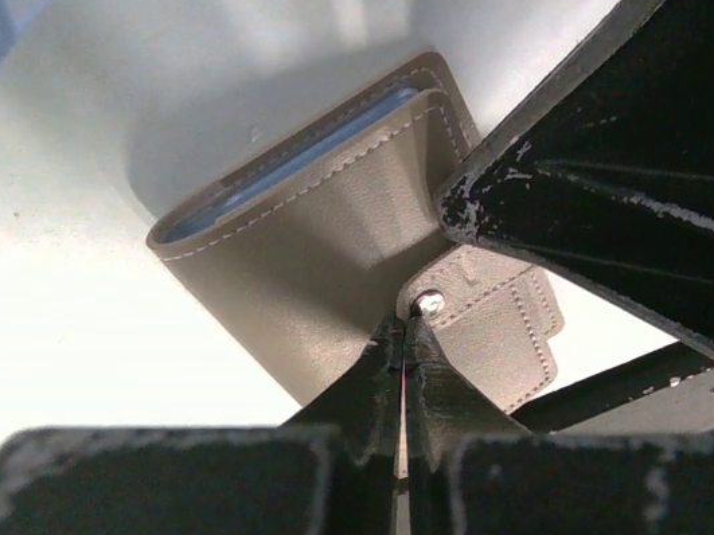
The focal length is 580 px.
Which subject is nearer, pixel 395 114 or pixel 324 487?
pixel 324 487

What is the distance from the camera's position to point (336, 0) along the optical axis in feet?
0.396

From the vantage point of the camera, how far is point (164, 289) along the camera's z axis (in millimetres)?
149

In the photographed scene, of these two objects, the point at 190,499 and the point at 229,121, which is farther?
the point at 229,121

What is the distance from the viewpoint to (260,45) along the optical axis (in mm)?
122

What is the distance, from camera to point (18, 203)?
0.129 metres

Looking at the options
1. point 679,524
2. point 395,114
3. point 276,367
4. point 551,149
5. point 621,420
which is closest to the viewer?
point 679,524

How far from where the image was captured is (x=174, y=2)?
0.377 ft

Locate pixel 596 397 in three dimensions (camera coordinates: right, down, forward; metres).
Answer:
(0.093, 0.051, 0.218)

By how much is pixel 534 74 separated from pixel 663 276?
0.212ft

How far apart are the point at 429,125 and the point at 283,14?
3.8 centimetres

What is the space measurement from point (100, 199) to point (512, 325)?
0.369 feet

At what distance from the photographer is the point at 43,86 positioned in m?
0.118

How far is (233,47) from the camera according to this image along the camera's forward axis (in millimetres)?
122

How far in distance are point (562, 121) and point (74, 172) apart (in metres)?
0.101

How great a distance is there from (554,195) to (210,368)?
0.347ft

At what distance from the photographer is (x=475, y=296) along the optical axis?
15.5 centimetres

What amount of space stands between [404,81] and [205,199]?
2.08 inches

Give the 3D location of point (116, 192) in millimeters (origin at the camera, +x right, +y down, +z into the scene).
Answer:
(-53, -17, 133)

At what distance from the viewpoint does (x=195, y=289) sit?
0.428 feet

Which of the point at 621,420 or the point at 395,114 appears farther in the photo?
the point at 621,420

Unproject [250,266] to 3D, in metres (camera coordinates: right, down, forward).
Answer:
(-0.023, 0.000, 0.129)

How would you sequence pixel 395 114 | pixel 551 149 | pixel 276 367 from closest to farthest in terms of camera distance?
pixel 551 149, pixel 395 114, pixel 276 367
